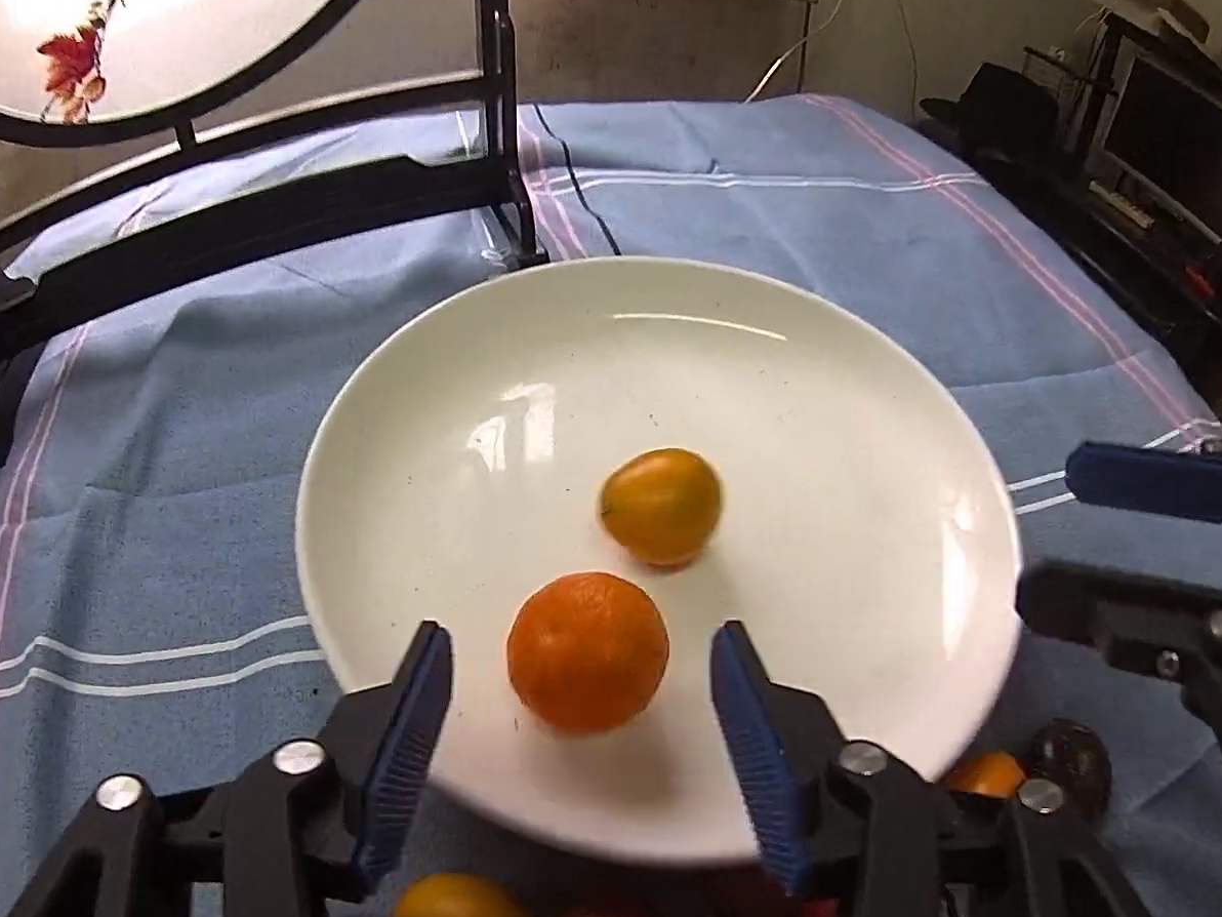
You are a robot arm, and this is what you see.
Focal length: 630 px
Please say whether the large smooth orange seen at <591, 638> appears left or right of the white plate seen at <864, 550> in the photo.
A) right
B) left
B) left
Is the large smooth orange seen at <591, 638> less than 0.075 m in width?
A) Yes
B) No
A) Yes
